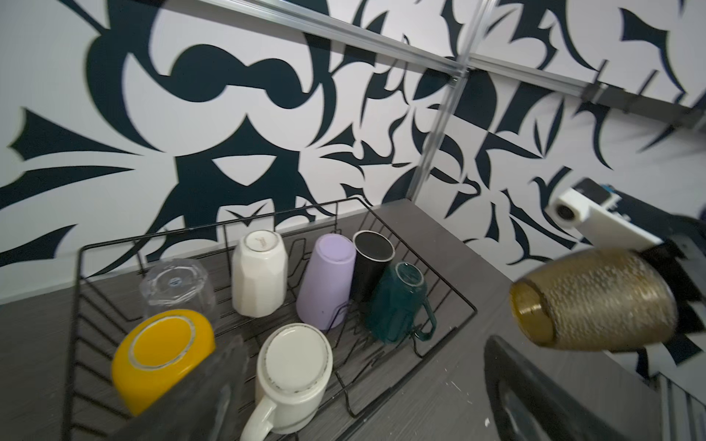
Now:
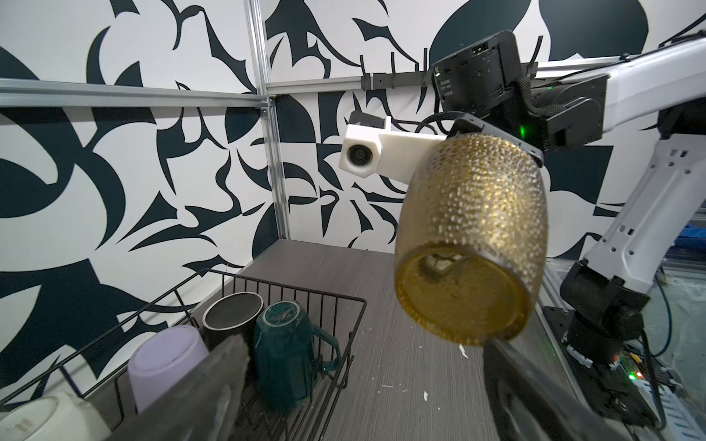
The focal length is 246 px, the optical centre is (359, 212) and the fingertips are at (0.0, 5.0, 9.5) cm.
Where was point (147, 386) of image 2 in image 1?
[320, 266]
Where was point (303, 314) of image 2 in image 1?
[423, 286]
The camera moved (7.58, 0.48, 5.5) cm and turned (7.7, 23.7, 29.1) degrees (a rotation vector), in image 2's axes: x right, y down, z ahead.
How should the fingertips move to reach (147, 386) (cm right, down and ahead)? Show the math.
Same point in image 1: (320, 266)
Lens distortion: small
Corrected for the turn = (320, 266) rotated by (-7.7, -23.7, -29.1) degrees = (251, 355)
Shift in x = 251 - 147 = 104 px
Pixels from centre = 251 - 359 = -108 px
Depth = (focal length * move right - pixels from centre * move ahead) / shift = (246 * 7.58 - (-108) * 5.5) / 104 = (1864.68 - (-594)) / 104 = 2458.68 / 104 = 23.6 cm
Right of the camera ≈ -20.4 cm
Down from the camera ≈ 15.7 cm
From the fingertips = (right, down, depth) - fingertips = (-20.4, 15.7, 23.6) - (0.0, 5.0, 9.5) = (-20.4, 10.7, 14.1) cm
Between the fingers? no
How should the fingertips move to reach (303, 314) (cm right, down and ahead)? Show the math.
Same point in image 1: (423, 286)
Lens distortion: small
Corrected for the turn = (423, 286) rotated by (-7.7, -23.7, -29.1) degrees = (360, 302)
Shift in x = 360 - 303 = 57 px
Pixels from centre = 360 - 359 = 1 px
Depth = (focal length * move right - pixels from centre * move ahead) / shift = (246 * 7.58 - 1 * 5.5) / 57 = (1864.68 - 5.5) / 57 = 1859.18 / 57 = 32.6 cm
Right of the camera ≈ -7.5 cm
Down from the camera ≈ 12.6 cm
From the fingertips = (right, down, depth) - fingertips = (-7.5, 12.6, 32.6) - (0.0, 5.0, 9.5) = (-7.5, 7.6, 23.1) cm
Between the fingers? no
